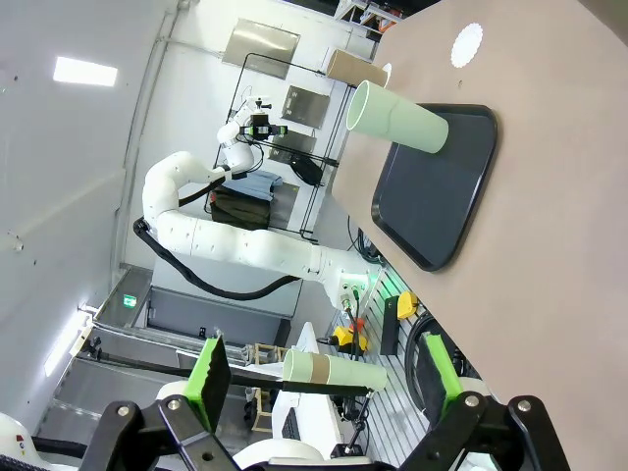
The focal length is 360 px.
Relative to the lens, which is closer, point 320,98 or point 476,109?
point 476,109

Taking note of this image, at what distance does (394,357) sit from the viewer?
0.829 meters

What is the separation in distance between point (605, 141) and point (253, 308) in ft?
15.716

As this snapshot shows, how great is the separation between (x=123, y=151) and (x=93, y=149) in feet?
2.358

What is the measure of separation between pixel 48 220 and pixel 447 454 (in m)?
3.301

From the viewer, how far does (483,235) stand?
0.430m

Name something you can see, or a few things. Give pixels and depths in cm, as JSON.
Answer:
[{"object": "bare coaster", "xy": [468, 44], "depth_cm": 52.7}]

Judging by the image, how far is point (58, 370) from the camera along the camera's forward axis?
280.6 centimetres

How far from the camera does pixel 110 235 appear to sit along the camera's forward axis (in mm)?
3928

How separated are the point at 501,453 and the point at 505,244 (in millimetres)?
350

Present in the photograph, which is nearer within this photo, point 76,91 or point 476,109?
point 476,109

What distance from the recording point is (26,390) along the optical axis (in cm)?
218.2

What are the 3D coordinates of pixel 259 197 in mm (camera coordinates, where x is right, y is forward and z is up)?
(-652, 3937, 540)

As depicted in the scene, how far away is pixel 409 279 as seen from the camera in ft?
1.912

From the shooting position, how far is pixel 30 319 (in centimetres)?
229.2

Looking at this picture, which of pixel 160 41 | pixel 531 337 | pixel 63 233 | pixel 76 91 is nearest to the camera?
pixel 531 337

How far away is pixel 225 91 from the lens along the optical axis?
386.9 centimetres

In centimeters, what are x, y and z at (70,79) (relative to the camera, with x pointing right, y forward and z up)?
(-203.1, 218.4, 136.1)
